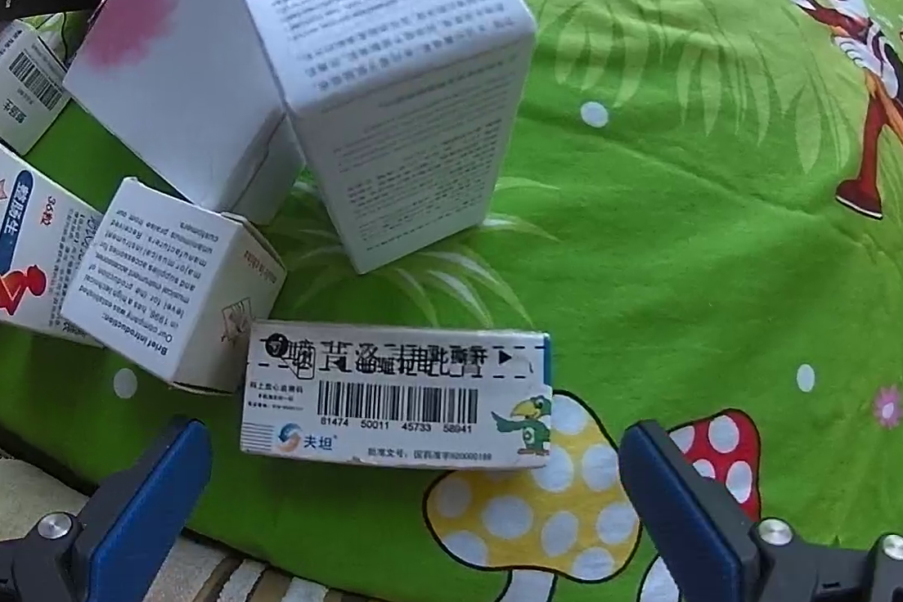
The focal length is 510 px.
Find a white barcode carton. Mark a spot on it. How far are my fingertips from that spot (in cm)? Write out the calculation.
Where the fingertips would meet: pixel (416, 416), depth ~ 12.9 cm
White barcode carton: pixel (329, 391), depth ~ 11.4 cm
Ahead = object depth - fingertip depth = 11.4 - 12.9 = -1.5 cm
Right of the fingertips ~ -2.0 cm
Down from the fingertips ~ -1.0 cm
Distance = sqrt(ahead**2 + right**2 + down**2) = sqrt((-1.5)**2 + (-2.0)**2 + (-1.0)**2) = 2.7 cm
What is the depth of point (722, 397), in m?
0.135
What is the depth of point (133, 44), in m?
0.126
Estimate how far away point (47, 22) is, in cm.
18.5
